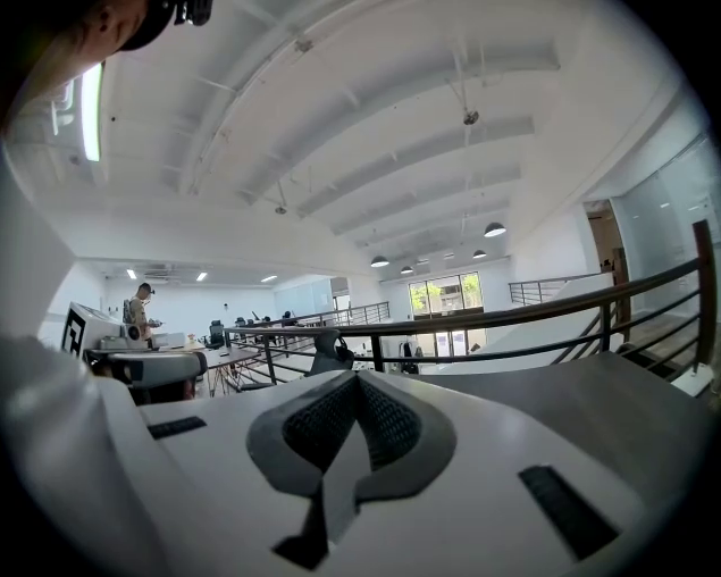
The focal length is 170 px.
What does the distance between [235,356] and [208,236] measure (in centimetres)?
251.4

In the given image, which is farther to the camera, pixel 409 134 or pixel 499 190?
pixel 499 190

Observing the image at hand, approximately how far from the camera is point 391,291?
7.256 m

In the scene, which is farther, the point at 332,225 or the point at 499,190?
the point at 332,225

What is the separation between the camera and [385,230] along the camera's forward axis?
5.986 meters

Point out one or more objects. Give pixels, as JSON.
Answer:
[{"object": "person", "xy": [142, 303]}]

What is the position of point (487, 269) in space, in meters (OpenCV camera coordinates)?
(5.104, -0.759, 6.005)

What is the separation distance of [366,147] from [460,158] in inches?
79.64

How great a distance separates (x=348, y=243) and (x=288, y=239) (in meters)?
2.492

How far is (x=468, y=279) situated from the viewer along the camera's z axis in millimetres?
6383

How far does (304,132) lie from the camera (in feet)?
6.702

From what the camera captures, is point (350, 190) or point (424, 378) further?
point (350, 190)

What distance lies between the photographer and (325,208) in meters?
4.445

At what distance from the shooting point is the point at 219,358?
62.21 inches

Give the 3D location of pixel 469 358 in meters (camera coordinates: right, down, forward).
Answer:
(0.598, 0.382, 0.817)

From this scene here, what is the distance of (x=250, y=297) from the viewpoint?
642.2cm

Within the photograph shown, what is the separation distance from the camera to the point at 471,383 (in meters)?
0.642

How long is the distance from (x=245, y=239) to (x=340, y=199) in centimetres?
247.0
